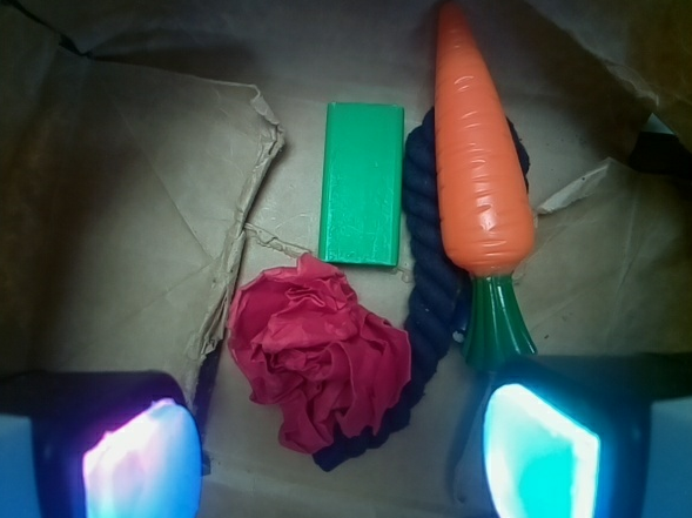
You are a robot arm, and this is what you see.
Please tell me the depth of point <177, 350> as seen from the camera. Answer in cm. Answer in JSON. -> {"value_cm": 15.0}
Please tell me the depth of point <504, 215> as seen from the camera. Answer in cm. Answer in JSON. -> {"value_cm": 12.1}
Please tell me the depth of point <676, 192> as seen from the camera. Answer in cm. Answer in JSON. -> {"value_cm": 14.9}
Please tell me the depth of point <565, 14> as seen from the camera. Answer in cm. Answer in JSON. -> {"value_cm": 11.3}
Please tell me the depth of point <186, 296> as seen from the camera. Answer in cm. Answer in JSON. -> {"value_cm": 15.4}
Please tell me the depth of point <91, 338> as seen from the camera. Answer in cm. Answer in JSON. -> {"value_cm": 15.5}
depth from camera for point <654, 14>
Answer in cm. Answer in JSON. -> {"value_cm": 9.5}
